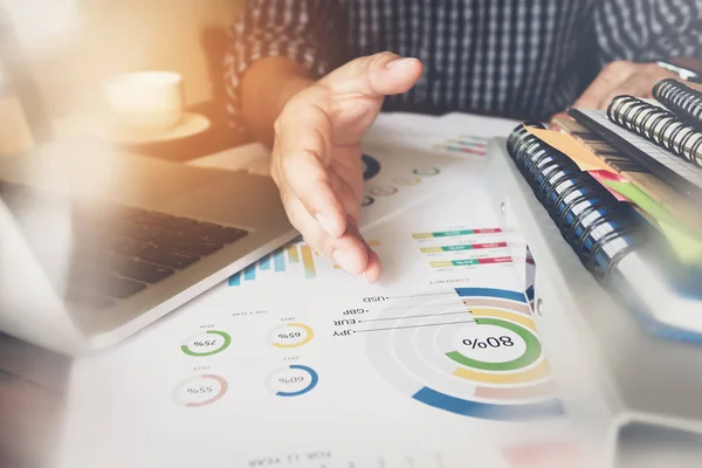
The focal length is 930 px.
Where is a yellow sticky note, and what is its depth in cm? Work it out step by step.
Pixel: (571, 149)
Endpoints: (525, 126), (616, 172)
Size in pixels = √((616 - 525)² + (172 - 126)²) = 102 px
Actual size ≈ 8.2 cm
Depth = focal length × actual size / size in pixels = 930 × 8.2 / 102 = 74.8 cm
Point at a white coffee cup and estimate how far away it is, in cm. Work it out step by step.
Pixel: (145, 100)
Endpoints: (107, 98), (181, 102)
Size in pixels = √((181 - 107)² + (102 - 98)²) = 74 px
Actual size ≈ 9.1 cm
Depth = focal length × actual size / size in pixels = 930 × 9.1 / 74 = 114.4 cm
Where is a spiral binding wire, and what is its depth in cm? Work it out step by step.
Pixel: (576, 202)
Endpoints: (513, 131), (623, 256)
Size in pixels = √((623 - 513)² + (256 - 131)²) = 167 px
Actual size ≈ 12.1 cm
Depth = focal length × actual size / size in pixels = 930 × 12.1 / 167 = 67.4 cm
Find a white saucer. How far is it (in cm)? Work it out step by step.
Pixel: (156, 136)
Endpoints: (101, 137), (210, 124)
Size in pixels = √((210 - 101)² + (137 - 124)²) = 110 px
Actual size ≈ 13.3 cm
Depth = focal length × actual size / size in pixels = 930 × 13.3 / 110 = 112.4 cm
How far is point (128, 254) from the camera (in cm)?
75.0
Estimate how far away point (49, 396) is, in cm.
63.0
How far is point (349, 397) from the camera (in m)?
0.625
